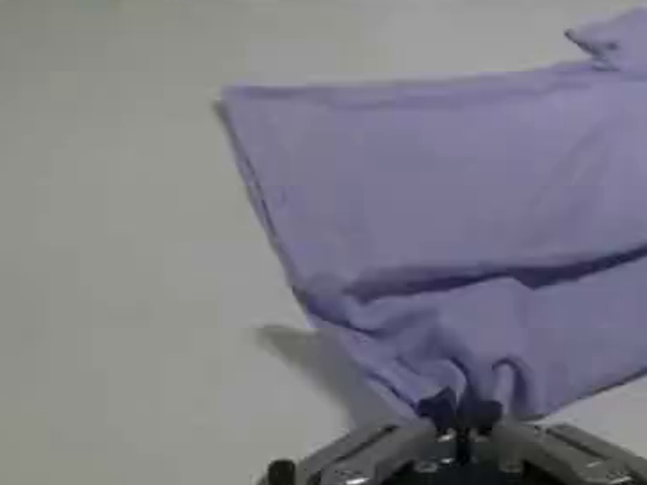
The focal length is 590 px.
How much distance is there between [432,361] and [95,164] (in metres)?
0.251

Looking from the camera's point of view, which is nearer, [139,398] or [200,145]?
[139,398]

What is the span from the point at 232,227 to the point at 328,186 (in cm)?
6.5

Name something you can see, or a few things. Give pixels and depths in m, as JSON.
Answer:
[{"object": "purple cloth", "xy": [467, 336], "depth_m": 0.258}]

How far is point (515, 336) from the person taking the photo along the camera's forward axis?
10.37 inches

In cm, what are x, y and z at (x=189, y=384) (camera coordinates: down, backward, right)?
(6.1, -26.3, -5.6)

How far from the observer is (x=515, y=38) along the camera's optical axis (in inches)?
21.94

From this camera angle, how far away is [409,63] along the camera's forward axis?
51.0cm

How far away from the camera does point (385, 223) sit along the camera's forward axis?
33.8 centimetres

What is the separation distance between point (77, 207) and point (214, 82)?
0.166m

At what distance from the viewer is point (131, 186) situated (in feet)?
1.225

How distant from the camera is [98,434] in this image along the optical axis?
24.6cm

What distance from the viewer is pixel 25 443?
0.803 ft

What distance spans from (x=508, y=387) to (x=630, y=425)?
0.187ft

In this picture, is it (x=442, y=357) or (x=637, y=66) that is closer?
(x=442, y=357)

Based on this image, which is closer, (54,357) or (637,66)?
(54,357)

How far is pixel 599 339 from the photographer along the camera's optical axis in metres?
0.265

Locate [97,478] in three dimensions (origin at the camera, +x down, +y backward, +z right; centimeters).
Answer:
(8.8, -23.1, -8.3)
